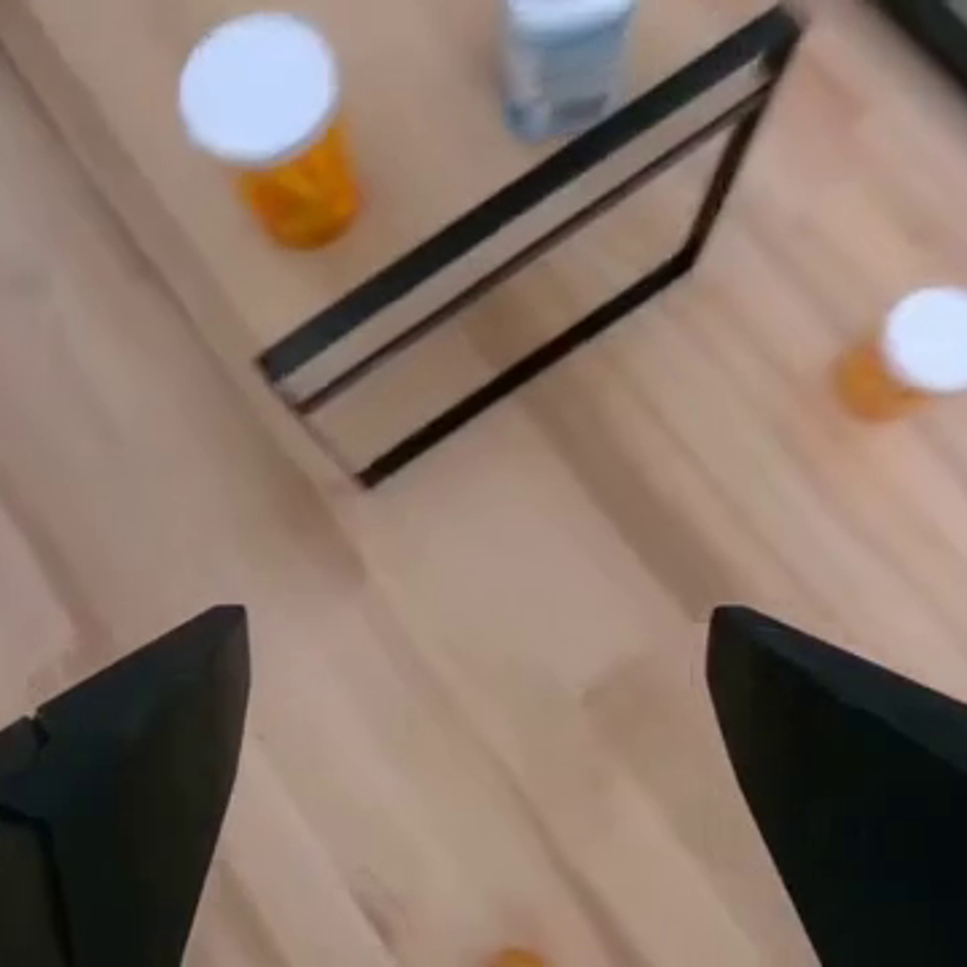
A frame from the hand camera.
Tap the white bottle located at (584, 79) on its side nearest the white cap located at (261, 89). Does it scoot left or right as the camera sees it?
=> Right
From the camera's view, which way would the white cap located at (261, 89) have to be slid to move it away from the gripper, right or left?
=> Left
